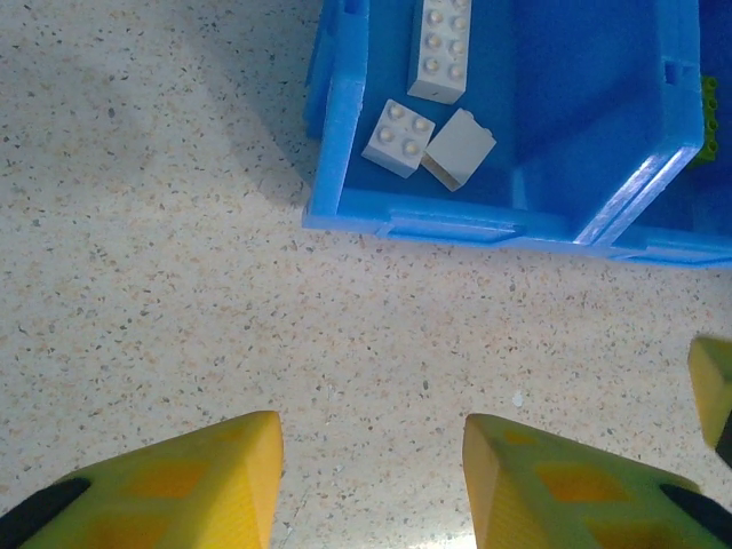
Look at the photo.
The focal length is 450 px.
What's the planar correction from the current tool axis to the blue tray at pixel 586,88?
A) right: 11 cm and down: 5 cm B) left: 11 cm and up: 5 cm C) left: 11 cm and down: 5 cm D) right: 11 cm and up: 5 cm
Answer: D
Need depth of the blue tray at pixel 586,88 from the camera.
A) 50 cm B) 23 cm
Answer: B
